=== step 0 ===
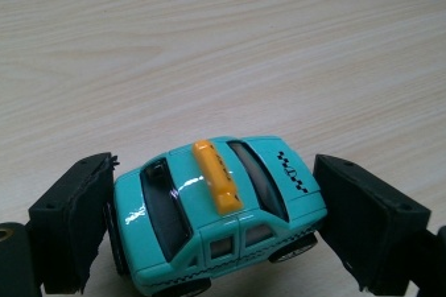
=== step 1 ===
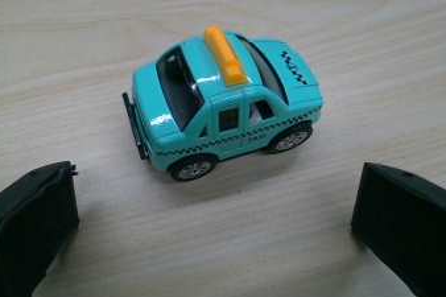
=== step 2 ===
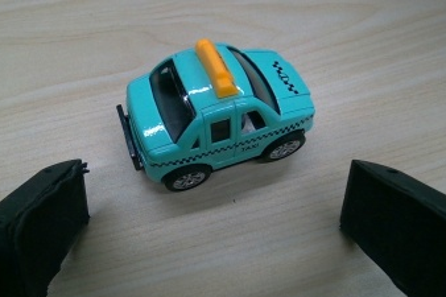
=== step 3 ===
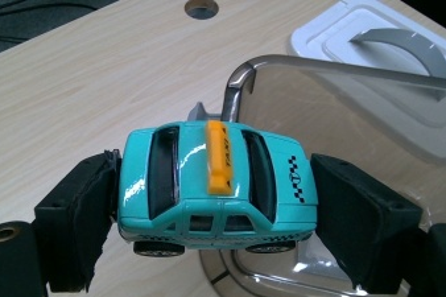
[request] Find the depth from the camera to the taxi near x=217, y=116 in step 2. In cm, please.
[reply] 8.3 cm
